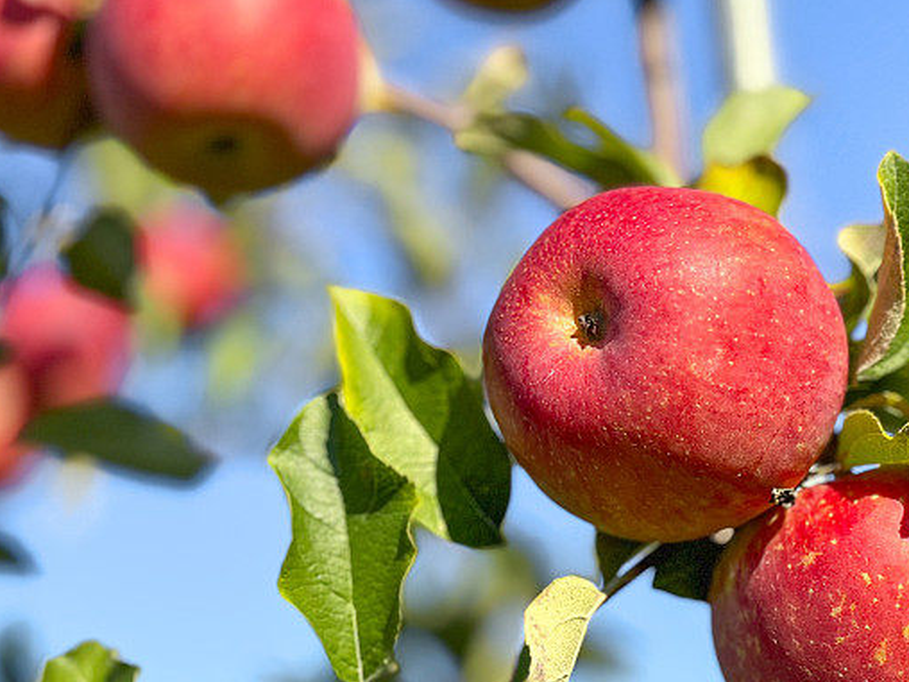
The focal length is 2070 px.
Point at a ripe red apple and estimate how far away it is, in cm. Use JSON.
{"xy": [900, 630], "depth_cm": 43.6}
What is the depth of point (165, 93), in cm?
62.8
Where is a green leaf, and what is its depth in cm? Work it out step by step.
Pixel: (344, 539)
Edge pixels: (326, 396), (365, 679)
Apparent size = √((365 − 326)² + (679 − 396)²) = 286 px
True size ≈ 6.6 cm
Distance = focal length × true size / apparent size = 2070 × 6.6 / 286 = 47.8 cm
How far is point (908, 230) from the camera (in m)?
0.457
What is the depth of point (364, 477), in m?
0.474
